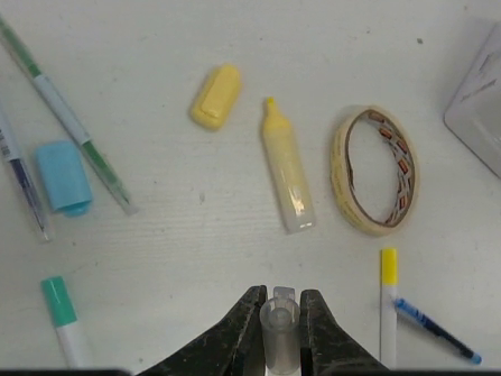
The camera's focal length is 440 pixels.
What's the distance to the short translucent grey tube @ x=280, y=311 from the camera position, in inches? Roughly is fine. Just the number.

5

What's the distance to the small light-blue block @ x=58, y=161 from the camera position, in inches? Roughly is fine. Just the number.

10

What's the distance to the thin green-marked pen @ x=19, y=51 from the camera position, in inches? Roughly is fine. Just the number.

11

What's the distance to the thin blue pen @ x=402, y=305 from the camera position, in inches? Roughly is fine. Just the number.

14

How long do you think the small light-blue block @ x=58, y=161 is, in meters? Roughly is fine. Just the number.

0.05

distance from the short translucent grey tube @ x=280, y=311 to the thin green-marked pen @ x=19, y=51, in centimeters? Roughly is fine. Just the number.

27

